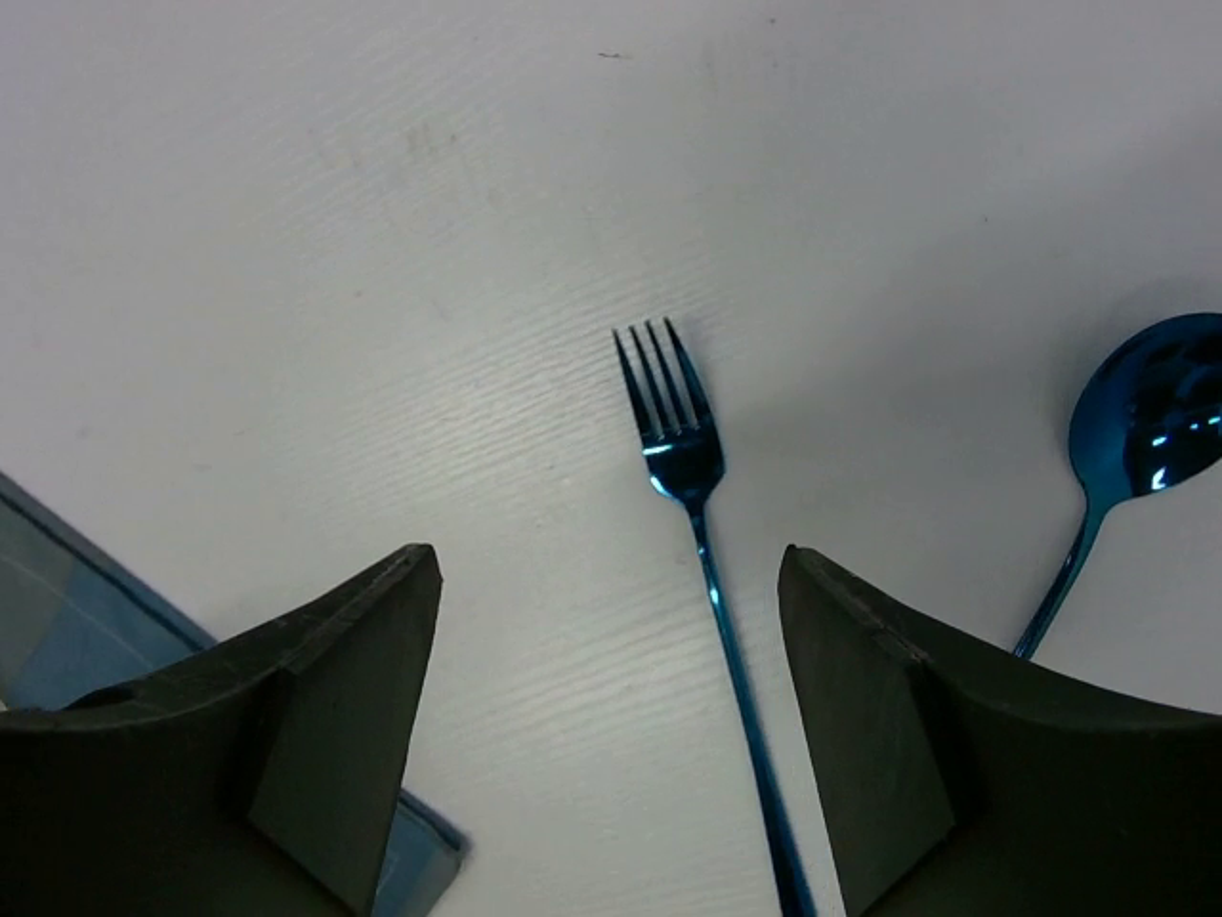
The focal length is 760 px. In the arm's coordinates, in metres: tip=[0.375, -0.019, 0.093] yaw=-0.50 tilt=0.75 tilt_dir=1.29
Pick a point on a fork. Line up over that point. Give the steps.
Fork: at (680, 444)
Spot straight below the gripper: (664, 487)
Gap right in the picture ≈ 0.005 m
Gap up in the picture ≈ 0.013 m
Picture right, in the arm's axes = (cos(yaw), sin(yaw)) = (cos(-0.50), sin(-0.50)) = (0.878, -0.479)
Picture up, in the arm's axes = (-sin(yaw), cos(yaw)) = (0.479, 0.878)
Move = gap right · picture right + gap up · picture up = 0.005 · (0.878, -0.479) + 0.013 · (0.479, 0.878) = (0.011, 0.009) m
Goal = tip + move = (0.375, -0.019) + (0.011, 0.009) = (0.386, -0.010) m
Distance to move = √(0.011² + 0.009²) = 0.014 m
Lined up before the move (within 0.02 m)? 0.014 < 0.02, so yes
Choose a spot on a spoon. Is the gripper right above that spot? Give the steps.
Spoon: at (1148, 415)
Spot straight below the gripper: (664, 487)
Gap right in the picture ≈ 0.124 m
Gap up in the picture ≈ 0.024 m
Picture right, in the arm's axes = (cos(yaw), sin(yaw)) = (cos(-0.50), sin(-0.50)) = (0.878, -0.479)
Picture up, in the arm's axes = (-sin(yaw), cos(yaw)) = (0.479, 0.878)
Move = gap right · picture right + gap up · picture up = 0.124 · (0.878, -0.479) + 0.024 · (0.479, 0.878) = (0.120, -0.038) m
Goal = tip + move = (0.375, -0.019) + (0.120, -0.038) = (0.495, -0.057) m
Distance to move = √(0.120² + (-0.038)²) = 0.126 m
Lined up (within 0.02 m)? 0.126 ≥ 0.02, so no
